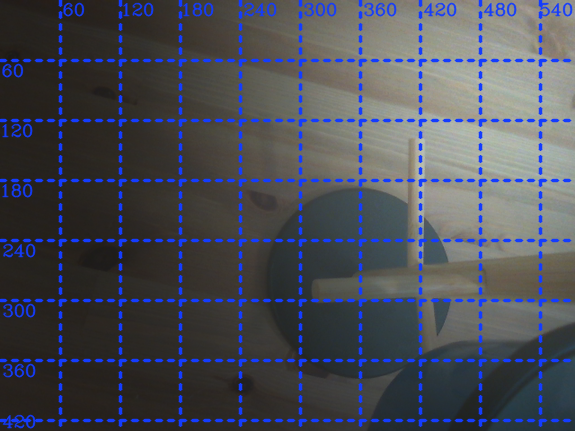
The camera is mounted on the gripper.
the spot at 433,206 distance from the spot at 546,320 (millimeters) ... 141
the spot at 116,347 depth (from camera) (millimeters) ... 436
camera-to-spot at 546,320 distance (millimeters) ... 480
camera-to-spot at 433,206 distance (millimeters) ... 478
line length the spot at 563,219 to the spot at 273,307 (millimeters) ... 273
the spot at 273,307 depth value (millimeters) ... 441
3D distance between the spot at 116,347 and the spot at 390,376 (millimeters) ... 226
